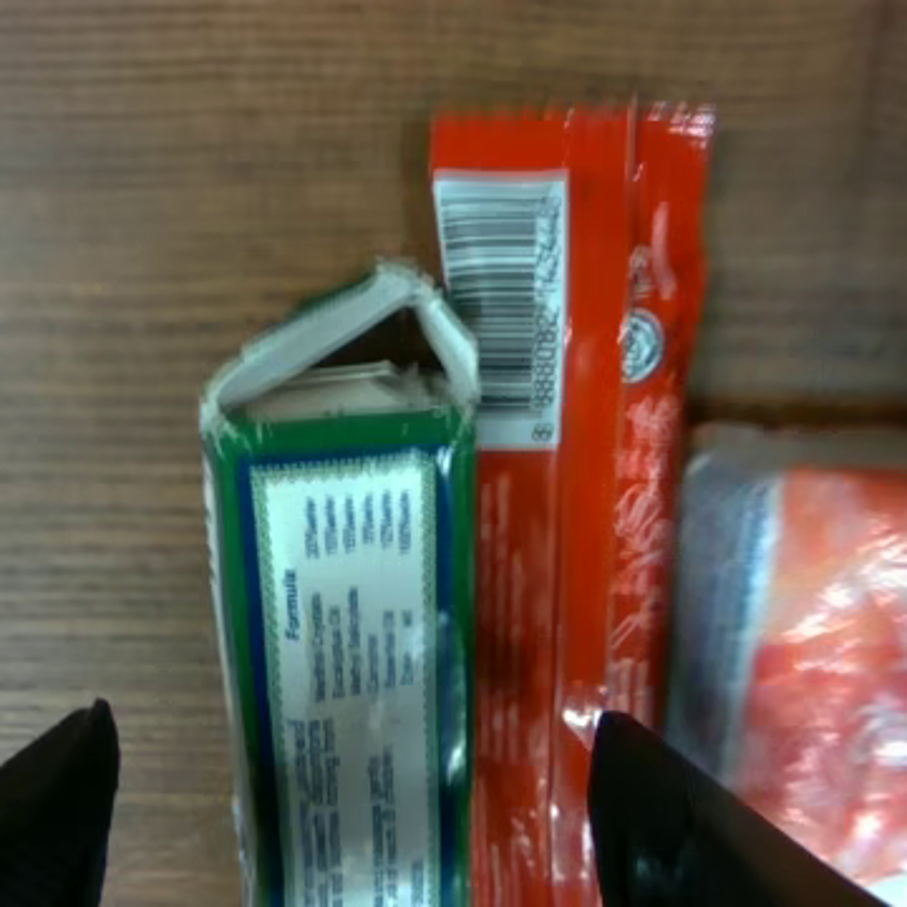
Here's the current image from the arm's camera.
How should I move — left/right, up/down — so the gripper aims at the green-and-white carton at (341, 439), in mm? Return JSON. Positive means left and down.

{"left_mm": 1, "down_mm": -38}

